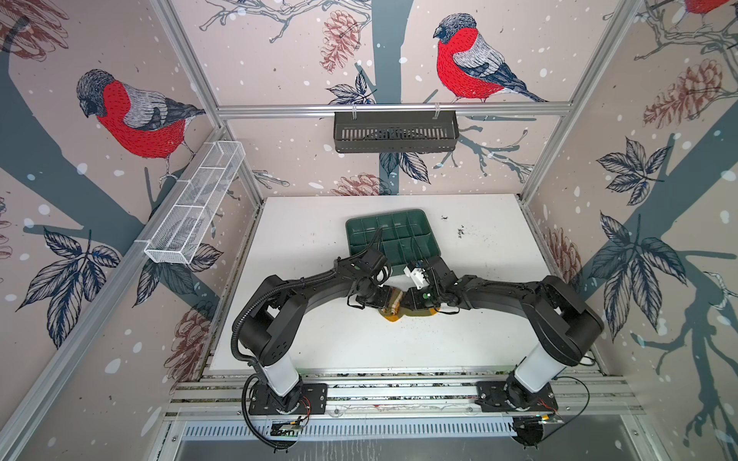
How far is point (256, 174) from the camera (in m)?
1.173
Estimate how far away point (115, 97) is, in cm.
61.1
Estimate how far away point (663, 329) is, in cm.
65.2
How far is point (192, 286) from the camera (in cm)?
84.9
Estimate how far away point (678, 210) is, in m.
0.603
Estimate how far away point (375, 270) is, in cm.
74.9
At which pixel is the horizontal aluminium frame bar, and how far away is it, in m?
(521, 109), 0.932 m
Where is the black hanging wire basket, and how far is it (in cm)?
(353, 132), 95.2 cm
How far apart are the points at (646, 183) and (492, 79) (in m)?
0.511
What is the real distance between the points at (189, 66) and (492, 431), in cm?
129.6
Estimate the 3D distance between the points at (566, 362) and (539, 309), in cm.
9.7
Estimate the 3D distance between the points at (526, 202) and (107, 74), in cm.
142.7
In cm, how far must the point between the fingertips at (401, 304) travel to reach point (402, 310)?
2.4
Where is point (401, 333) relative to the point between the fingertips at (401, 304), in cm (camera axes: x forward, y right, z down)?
-3.0, 0.0, 8.3
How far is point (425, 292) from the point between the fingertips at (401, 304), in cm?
13.3
